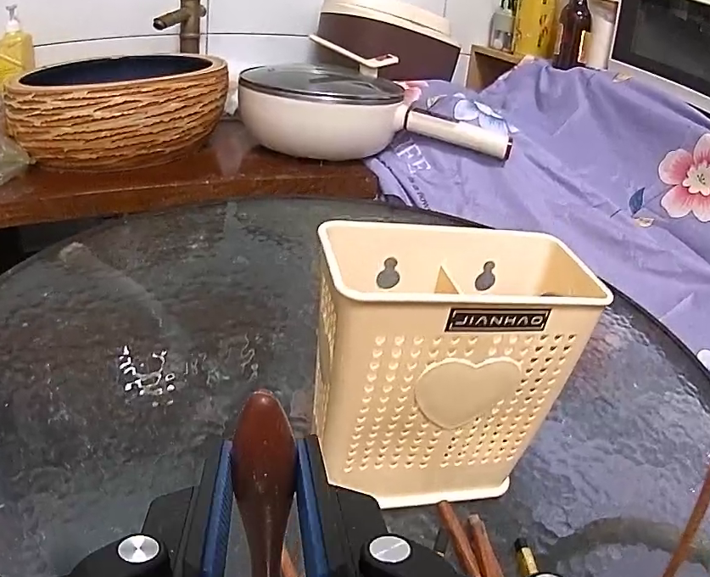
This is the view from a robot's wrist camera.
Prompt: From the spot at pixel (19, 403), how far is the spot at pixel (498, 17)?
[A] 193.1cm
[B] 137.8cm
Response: [B]

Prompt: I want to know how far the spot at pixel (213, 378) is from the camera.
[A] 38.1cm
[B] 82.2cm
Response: [A]

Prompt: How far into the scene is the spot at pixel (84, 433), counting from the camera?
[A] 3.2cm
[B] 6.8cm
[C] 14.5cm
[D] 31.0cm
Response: [D]

